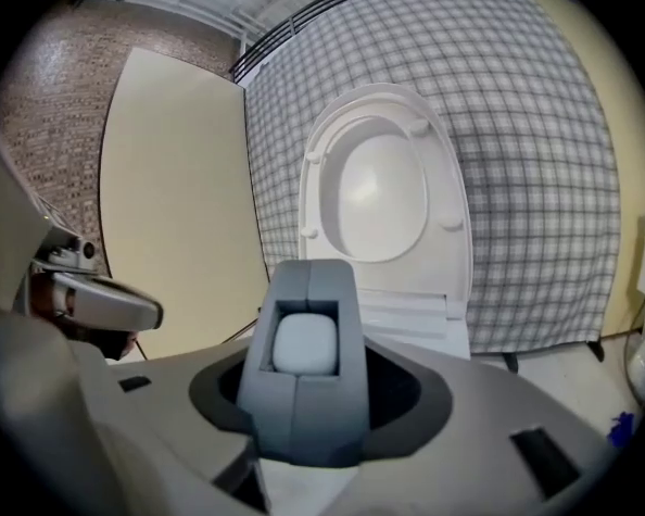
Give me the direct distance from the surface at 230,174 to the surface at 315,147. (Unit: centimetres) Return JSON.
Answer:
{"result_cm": 82.1}
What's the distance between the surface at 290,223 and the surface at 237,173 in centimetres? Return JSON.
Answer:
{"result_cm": 55.1}
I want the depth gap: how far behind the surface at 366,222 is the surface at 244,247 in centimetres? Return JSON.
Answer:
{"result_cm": 65.3}
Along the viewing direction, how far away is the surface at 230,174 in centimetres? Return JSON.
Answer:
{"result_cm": 90.1}
